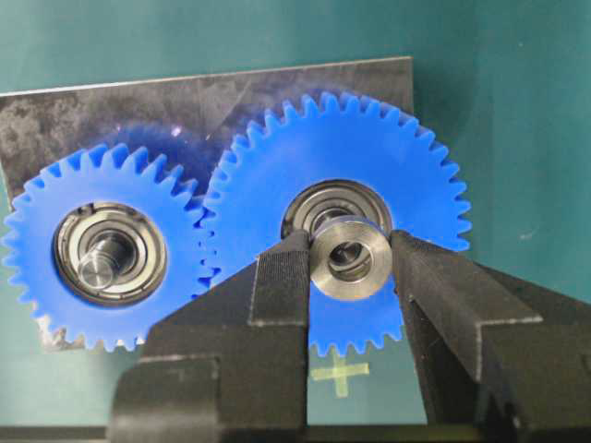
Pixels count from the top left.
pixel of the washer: 351,258
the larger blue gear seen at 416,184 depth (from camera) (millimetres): 187
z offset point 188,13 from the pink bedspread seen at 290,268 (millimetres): can't see any pink bedspread
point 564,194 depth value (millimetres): 263
